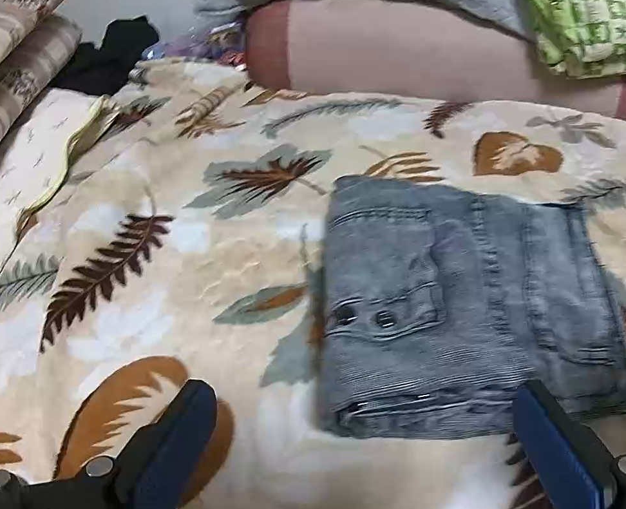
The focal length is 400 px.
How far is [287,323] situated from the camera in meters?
0.288

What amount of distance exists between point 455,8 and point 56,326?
0.707 meters

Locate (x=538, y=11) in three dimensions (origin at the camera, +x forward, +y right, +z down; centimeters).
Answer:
(48.1, 35.3, -41.1)

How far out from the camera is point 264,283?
0.318 metres

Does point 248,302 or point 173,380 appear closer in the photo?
point 173,380

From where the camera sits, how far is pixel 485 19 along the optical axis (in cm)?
53.8

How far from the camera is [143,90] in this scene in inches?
25.45

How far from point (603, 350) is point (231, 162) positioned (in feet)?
1.405

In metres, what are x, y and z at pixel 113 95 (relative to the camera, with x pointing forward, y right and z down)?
(0.653, -0.392, -0.308)

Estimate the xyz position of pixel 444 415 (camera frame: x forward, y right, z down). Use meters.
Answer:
(0.207, 0.075, 0.094)

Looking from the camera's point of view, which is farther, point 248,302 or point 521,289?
point 248,302

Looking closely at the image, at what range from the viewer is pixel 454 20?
21.92 inches

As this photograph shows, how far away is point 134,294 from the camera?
31.7cm

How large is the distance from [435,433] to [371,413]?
0.167ft

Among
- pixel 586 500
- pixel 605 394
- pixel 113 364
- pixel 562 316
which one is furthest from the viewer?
pixel 113 364

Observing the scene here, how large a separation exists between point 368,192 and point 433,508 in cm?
24.7

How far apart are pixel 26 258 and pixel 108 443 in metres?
0.258

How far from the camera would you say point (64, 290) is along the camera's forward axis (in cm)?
28.8

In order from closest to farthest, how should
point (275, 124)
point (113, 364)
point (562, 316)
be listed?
1. point (562, 316)
2. point (113, 364)
3. point (275, 124)

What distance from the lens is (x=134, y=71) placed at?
2.192 feet

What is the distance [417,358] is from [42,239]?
414 mm

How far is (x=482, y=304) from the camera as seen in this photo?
0.748 feet

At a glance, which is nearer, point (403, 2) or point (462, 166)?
point (462, 166)
